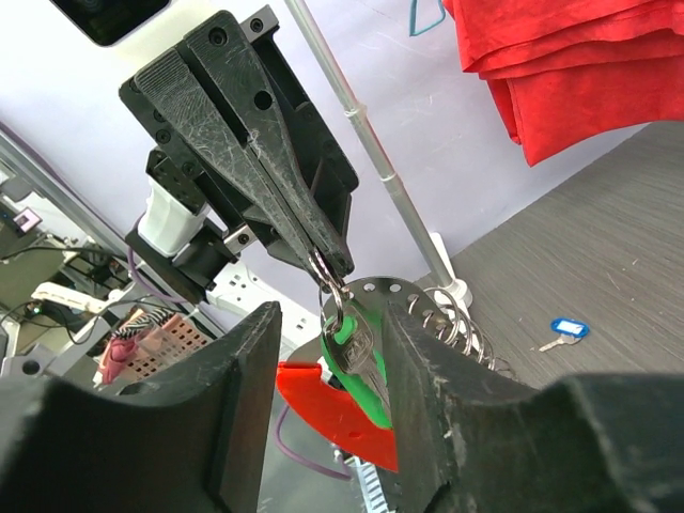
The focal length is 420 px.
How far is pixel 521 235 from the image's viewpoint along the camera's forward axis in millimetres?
731

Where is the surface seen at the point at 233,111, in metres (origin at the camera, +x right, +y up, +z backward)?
(-0.043, 0.062, -0.175)

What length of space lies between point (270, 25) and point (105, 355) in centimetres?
93.0

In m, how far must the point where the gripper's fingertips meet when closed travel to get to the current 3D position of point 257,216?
0.07

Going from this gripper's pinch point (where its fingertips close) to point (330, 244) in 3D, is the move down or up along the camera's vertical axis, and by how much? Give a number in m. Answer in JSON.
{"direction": "up", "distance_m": 0.024}

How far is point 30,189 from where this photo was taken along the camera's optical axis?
0.65m

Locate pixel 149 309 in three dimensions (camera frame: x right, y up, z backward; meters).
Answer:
(-0.374, -0.096, -0.836)

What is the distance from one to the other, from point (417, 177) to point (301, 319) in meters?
0.39

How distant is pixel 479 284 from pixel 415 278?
0.18 m

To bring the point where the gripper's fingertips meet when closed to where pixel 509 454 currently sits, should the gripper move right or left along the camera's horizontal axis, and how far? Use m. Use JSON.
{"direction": "right", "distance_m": 0.020}

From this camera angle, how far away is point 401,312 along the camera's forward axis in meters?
0.13

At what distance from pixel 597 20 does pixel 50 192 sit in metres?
0.78

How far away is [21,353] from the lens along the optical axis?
0.66 m

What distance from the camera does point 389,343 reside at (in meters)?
0.11

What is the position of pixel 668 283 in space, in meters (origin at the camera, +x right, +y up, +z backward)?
(0.411, -0.028, -0.513)

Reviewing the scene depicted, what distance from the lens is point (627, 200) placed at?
647 millimetres

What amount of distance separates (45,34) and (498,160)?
751mm

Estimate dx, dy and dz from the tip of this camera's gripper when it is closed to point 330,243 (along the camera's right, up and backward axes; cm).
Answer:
(0.0, 2.4, 0.0)

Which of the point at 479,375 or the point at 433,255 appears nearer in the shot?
the point at 479,375

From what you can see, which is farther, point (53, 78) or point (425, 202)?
point (425, 202)

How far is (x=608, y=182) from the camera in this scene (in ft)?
2.29

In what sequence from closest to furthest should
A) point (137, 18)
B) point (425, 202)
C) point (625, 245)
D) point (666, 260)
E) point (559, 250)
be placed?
point (137, 18) < point (666, 260) < point (625, 245) < point (559, 250) < point (425, 202)

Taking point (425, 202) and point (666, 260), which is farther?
point (425, 202)

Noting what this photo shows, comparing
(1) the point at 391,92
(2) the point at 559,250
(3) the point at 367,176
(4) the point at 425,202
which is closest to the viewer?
(2) the point at 559,250

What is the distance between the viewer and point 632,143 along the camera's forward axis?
734 mm

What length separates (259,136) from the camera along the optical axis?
0.548ft

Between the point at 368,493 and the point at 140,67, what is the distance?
0.54 m
